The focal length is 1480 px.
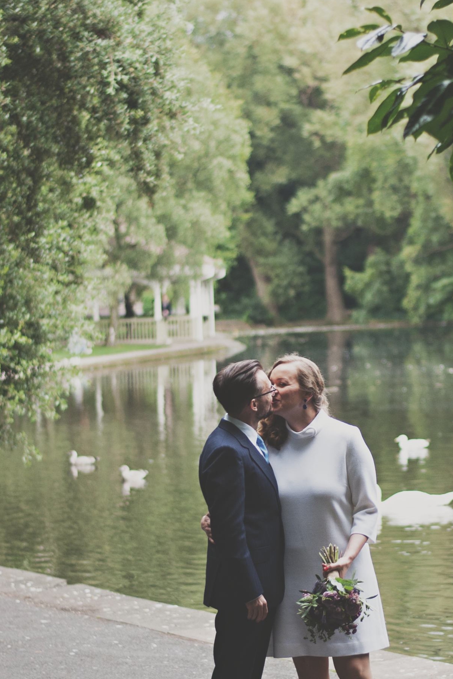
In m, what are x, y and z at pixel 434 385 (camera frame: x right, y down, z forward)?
(5.44, 1.19, 38.28)

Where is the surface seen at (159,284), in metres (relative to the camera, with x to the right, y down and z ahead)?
(-2.58, -2.12, 57.88)

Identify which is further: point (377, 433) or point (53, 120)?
point (377, 433)

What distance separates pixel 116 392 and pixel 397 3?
1083 inches

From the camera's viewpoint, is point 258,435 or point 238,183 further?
point 238,183

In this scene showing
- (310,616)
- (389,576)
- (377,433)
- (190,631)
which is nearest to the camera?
(310,616)

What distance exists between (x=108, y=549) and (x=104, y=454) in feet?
30.6

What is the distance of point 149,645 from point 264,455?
3.96 m

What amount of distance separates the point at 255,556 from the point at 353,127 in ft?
238

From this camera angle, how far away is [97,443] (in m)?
27.6

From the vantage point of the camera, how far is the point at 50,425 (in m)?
31.6

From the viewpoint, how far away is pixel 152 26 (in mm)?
17149

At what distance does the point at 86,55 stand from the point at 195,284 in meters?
51.6

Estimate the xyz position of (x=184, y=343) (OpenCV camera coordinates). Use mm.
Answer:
(-1793, 185, 64557)

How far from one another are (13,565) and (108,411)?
1889cm

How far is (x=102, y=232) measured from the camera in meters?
19.5

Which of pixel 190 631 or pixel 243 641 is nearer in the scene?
pixel 243 641

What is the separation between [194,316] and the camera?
69.0m

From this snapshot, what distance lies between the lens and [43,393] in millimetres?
18199

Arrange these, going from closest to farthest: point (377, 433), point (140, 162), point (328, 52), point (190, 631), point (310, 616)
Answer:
1. point (310, 616)
2. point (190, 631)
3. point (140, 162)
4. point (377, 433)
5. point (328, 52)

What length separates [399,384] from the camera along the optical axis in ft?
127

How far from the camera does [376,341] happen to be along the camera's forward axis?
64653mm

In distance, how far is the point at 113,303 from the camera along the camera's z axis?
63762 mm
